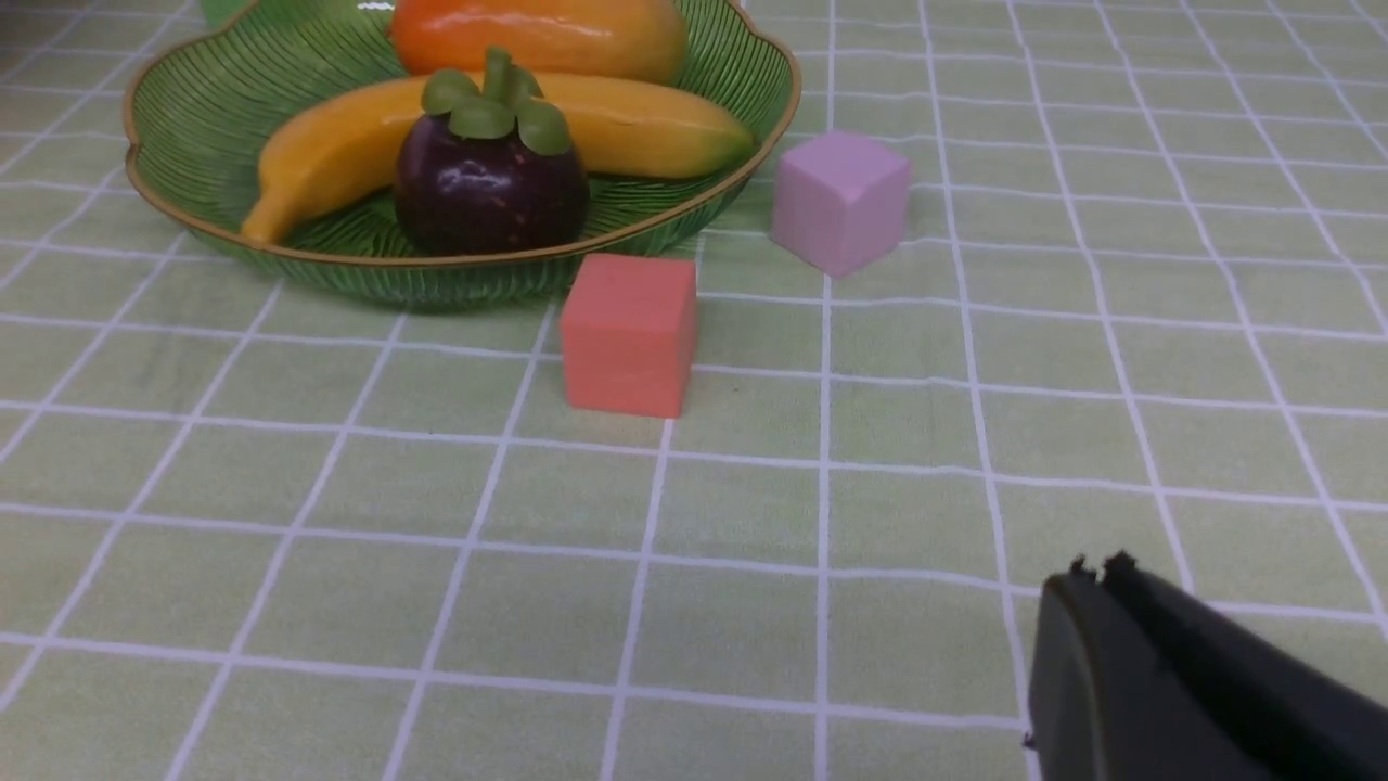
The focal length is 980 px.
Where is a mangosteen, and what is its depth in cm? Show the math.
Location: (493, 196)
Opposite edges: (397, 167), (571, 138)
Apparent size = √((571 − 397)² + (167 − 138)²) = 176 px
True size ≈ 5.7 cm
Distance from the camera = focal length × true size / apparent size = 980 × 5.7 / 176 = 31.7 cm
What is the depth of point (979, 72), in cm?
47.1
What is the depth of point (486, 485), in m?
0.28
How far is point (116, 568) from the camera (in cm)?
26.1
